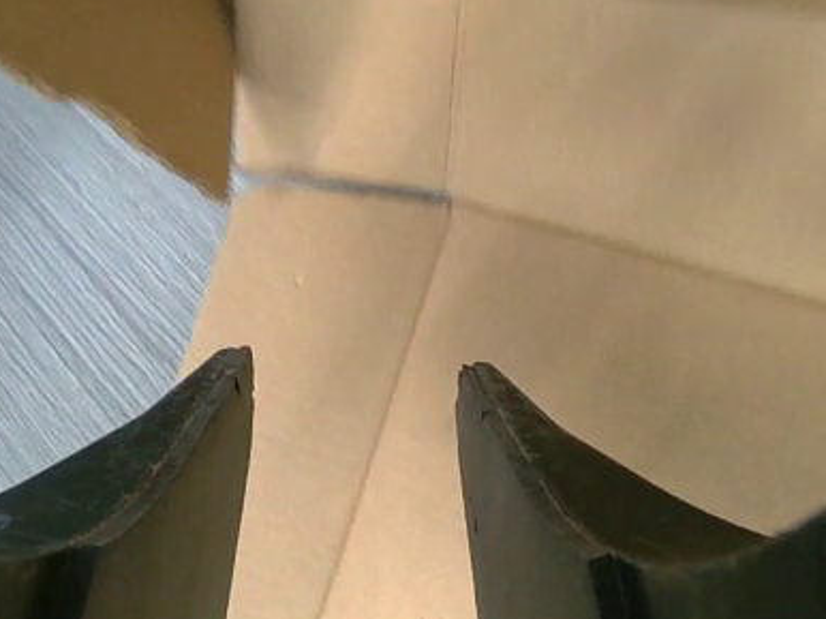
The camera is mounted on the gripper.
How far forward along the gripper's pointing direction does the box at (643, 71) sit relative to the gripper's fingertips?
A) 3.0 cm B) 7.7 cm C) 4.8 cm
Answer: B) 7.7 cm
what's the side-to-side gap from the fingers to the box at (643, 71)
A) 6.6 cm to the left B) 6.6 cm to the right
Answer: B) 6.6 cm to the right
